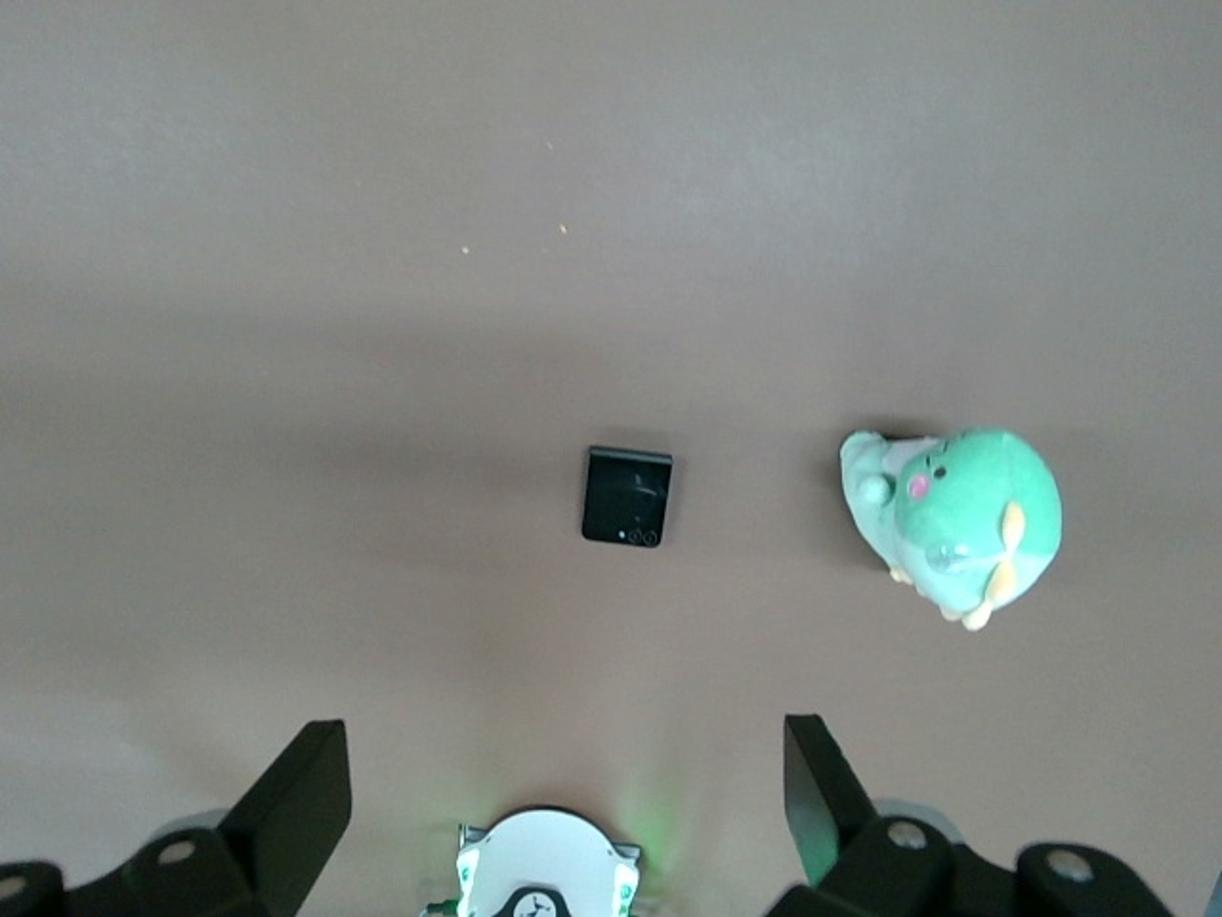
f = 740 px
Edge to edge, how wide is the small glossy black phone at (x=627, y=497)? Don't use digits. Answer: Seven centimetres
Depth reading at the green plush dinosaur at (x=955, y=520)? Don't use digits. Answer: Forty-six centimetres
